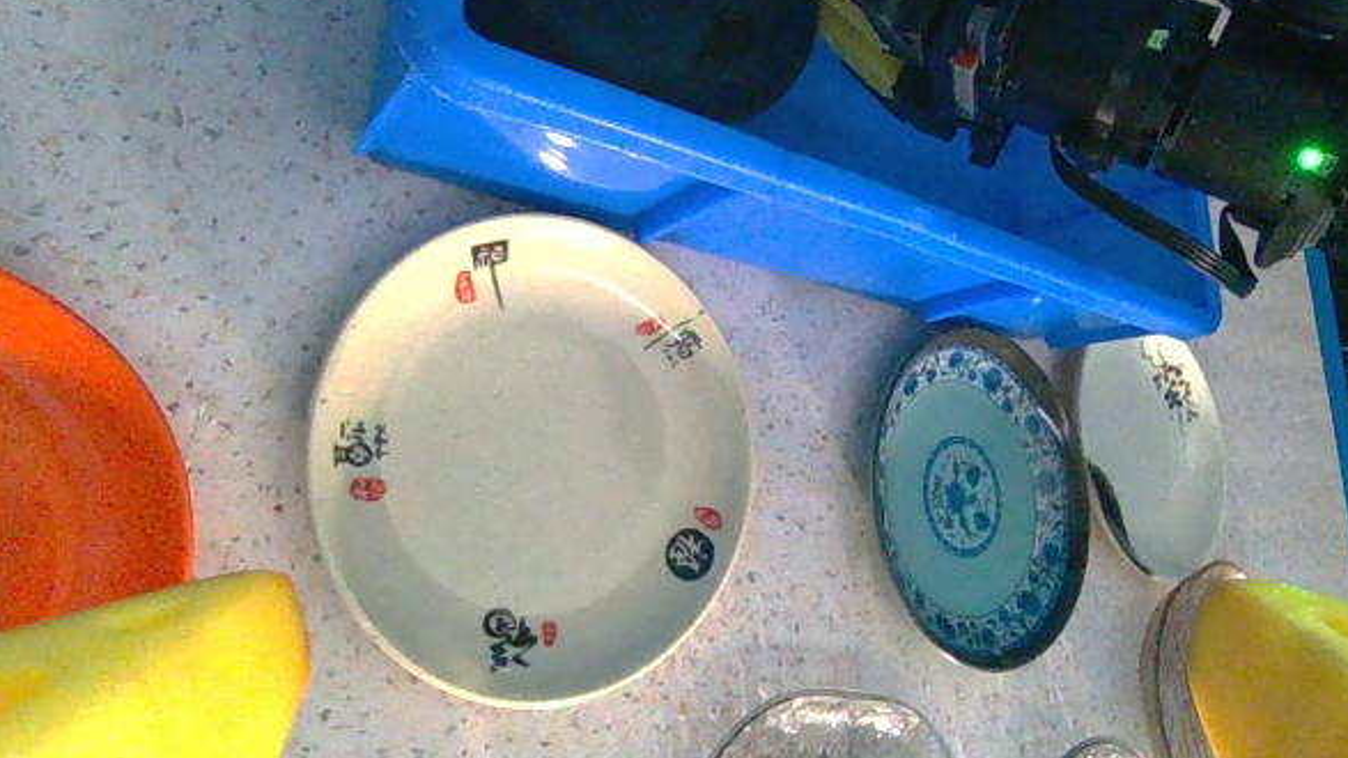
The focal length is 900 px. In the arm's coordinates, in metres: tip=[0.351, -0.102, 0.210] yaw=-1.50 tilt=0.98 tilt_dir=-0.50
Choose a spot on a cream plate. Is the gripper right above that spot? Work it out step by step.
Cream plate: pixel (531, 446)
Where the gripper would land: (296, 592)
Error right in the image ≈ 0.064 m
Error up in the image ≈ 0.045 m
Image right, in the arm's axes = (cos(yaw), sin(yaw)) = (cos(-1.50), sin(-1.50)) = (0.071, -0.997)
Image up, in the arm's axes = (-sin(yaw), cos(yaw)) = (0.997, 0.071)
Move = error right × image right + error up × image up = 0.064 × (0.071, -0.997) + 0.045 × (0.997, 0.071) = (0.049, -0.061) m
Target = tip + move = (0.351, -0.102) + (0.049, -0.061) = (0.400, -0.163) m
Distance to move = √(0.049² + (-0.061)²) = 0.078 m
Lined up (within 0.02 m)? 0.078 ≥ 0.02, so no
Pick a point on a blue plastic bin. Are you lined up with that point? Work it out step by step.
Blue plastic bin: pixel (820, 189)
Where the gripper would land: (296, 592)
Error right in the image ≈ 0.102 m
Error up in the image ≈ 0.111 m
Image right, in the arm's axes = (cos(yaw), sin(yaw)) = (cos(-1.50), sin(-1.50)) = (0.071, -0.997)
Image up, in the arm's axes = (-sin(yaw), cos(yaw)) = (0.997, 0.071)
Move = error right × image right + error up × image up = 0.102 × (0.071, -0.997) + 0.111 × (0.997, 0.071) = (0.118, -0.094) m
Target = tip + move = (0.351, -0.102) + (0.118, -0.094) = (0.469, -0.196) m
Distance to move = √(0.118² + (-0.094)²) = 0.151 m
Lined up (within 0.02 m)? 0.151 ≥ 0.02, so no
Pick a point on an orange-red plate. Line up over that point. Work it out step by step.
Orange-red plate: pixel (93, 472)
Where the gripper would land: (296, 592)
Error right in the image ≈ -0.052 m
Error up in the image ≈ 0.028 m
Image right, in the arm's axes = (cos(yaw), sin(yaw)) = (cos(-1.50), sin(-1.50)) = (0.071, -0.997)
Image up, in the arm's axes = (-sin(yaw), cos(yaw)) = (0.997, 0.071)
Move = error right × image right + error up × image up = -0.052 × (0.071, -0.997) + 0.028 × (0.997, 0.071) = (0.024, 0.054) m
Target = tip + move = (0.351, -0.102) + (0.024, 0.054) = (0.375, -0.048) m
Distance to move = √(0.024² + 0.054²) = 0.059 m
Already lined up (within 0.02 m)? 0.059 ≥ 0.02, so no
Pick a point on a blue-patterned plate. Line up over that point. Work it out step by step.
Blue-patterned plate: pixel (979, 465)
Where the gripper would land: (296, 592)
Error right in the image ≈ 0.289 m
Error up in the image ≈ 0.055 m
Image right, in the arm's axes = (cos(yaw), sin(yaw)) = (cos(-1.50), sin(-1.50)) = (0.071, -0.997)
Image up, in the arm's axes = (-sin(yaw), cos(yaw)) = (0.997, 0.071)
Move = error right × image right + error up × image up = 0.289 × (0.071, -0.997) + 0.055 × (0.997, 0.071) = (0.075, -0.284) m
Target = tip + move = (0.351, -0.102) + (0.075, -0.284) = (0.426, -0.386) m
Distance to move = √(0.075² + (-0.284)²) = 0.294 m
Already lined up (within 0.02 m)? 0.294 ≥ 0.02, so no
